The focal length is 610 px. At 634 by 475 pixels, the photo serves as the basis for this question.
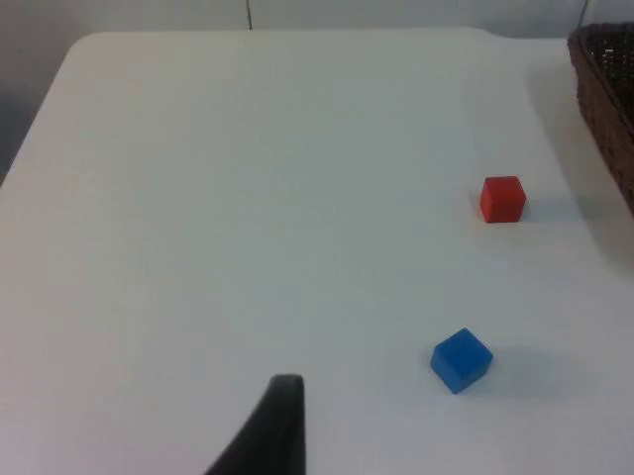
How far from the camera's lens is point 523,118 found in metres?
0.627

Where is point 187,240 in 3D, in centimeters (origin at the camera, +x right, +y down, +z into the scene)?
(-11.5, -0.6, 52.6)

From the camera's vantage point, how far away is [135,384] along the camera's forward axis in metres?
0.439

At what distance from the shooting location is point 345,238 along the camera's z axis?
0.525m

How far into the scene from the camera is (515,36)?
75.1 cm

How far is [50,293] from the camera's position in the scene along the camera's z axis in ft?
1.615

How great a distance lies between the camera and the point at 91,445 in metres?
0.411

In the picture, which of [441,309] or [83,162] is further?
[83,162]

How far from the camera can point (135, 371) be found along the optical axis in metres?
0.445

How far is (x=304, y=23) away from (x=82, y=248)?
39.3 cm

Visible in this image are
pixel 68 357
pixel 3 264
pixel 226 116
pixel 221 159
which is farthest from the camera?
pixel 226 116

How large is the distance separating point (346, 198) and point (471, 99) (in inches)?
7.88

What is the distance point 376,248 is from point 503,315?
0.116m

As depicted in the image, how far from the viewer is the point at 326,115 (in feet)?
2.090

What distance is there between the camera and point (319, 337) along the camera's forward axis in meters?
0.460

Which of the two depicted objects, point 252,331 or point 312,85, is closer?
point 252,331

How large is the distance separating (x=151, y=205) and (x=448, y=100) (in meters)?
0.327

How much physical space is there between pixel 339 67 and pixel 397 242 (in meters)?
0.269

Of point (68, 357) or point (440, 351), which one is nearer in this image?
point (440, 351)

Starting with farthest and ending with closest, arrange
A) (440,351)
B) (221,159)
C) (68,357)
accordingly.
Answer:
(221,159) > (68,357) > (440,351)

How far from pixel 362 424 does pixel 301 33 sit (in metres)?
0.505

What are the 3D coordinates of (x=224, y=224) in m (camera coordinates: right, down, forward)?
(-0.086, -0.022, 0.539)

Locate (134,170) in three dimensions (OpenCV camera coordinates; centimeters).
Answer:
(-17.9, -7.5, 58.6)
